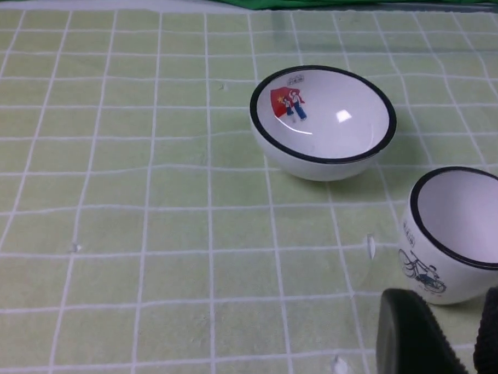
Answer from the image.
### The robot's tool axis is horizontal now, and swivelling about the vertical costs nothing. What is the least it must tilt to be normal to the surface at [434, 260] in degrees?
3

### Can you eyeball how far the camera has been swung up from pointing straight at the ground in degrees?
40

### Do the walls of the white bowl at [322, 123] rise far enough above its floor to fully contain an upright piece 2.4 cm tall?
yes

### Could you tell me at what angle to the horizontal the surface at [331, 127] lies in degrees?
28

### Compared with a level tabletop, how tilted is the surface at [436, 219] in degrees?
41

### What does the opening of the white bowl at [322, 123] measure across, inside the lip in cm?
10.2

